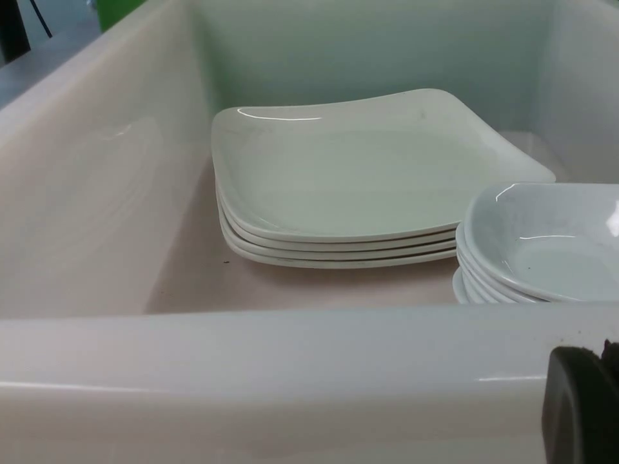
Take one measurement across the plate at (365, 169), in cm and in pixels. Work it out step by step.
Real size: about 23.3 cm
Edges: (218, 182), (523, 153)
Size in pixels = sqrt((523 - 218)^2 + (182 - 153)^2) = 306 px
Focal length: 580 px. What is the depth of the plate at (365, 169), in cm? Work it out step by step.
Distance from the camera = focal length * real size / size in pixels = 580 * 23.3 / 306 = 44.2 cm
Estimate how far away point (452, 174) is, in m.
0.471
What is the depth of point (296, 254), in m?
0.364
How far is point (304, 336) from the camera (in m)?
0.133
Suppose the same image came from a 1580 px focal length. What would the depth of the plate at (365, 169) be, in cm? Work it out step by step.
Distance from the camera = focal length * real size / size in pixels = 1580 * 23.3 / 306 = 120.3 cm
